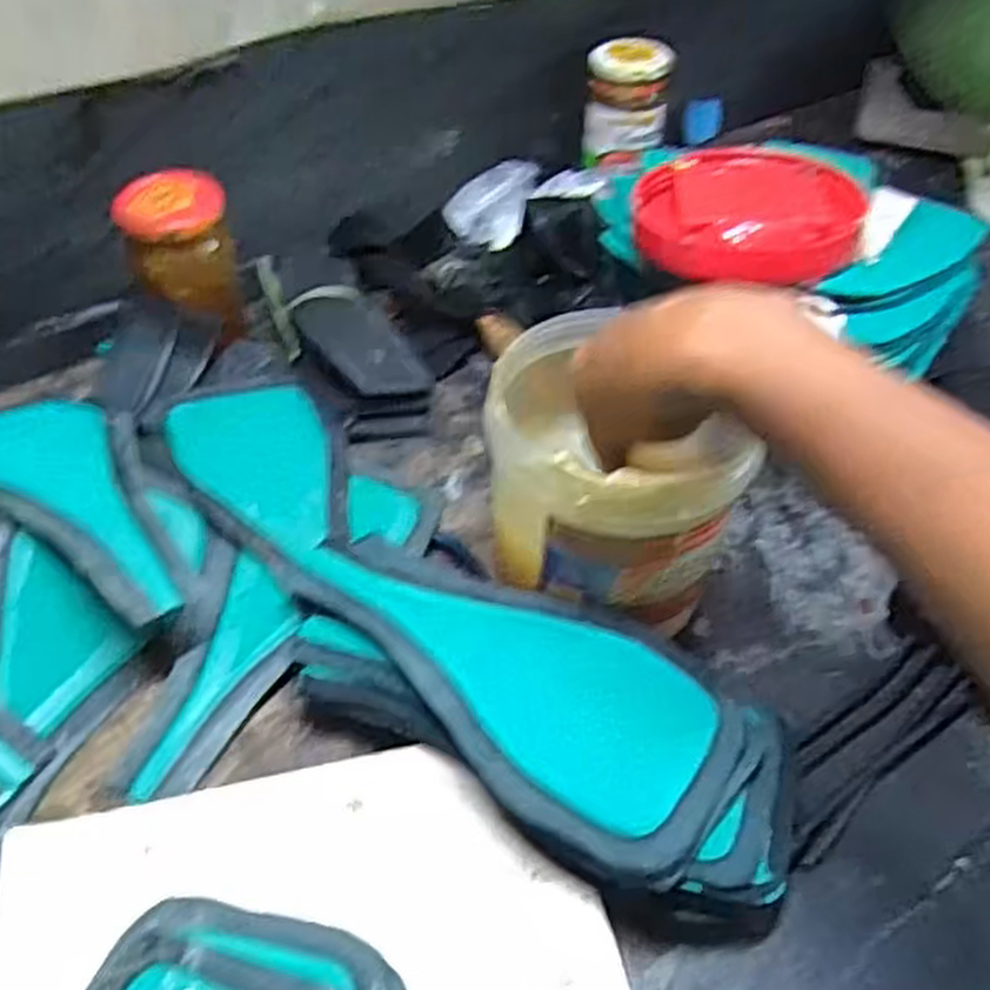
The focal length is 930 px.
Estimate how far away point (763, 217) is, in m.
0.480
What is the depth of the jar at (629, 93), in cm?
73.1
